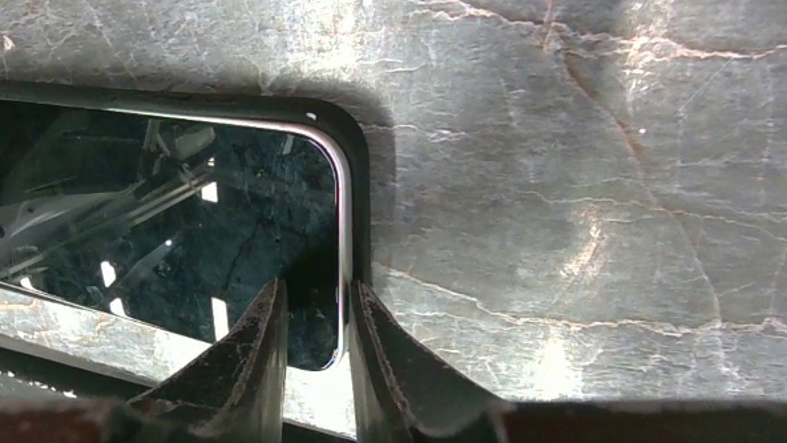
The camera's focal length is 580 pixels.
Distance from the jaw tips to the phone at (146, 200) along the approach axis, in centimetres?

2.7 centimetres along the approach axis.

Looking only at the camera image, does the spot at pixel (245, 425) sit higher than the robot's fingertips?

No.

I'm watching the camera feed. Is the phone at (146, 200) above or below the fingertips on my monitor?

The phone at (146, 200) appears above the fingertips in the image.

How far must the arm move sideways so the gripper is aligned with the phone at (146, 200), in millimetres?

About 48 millimetres left.

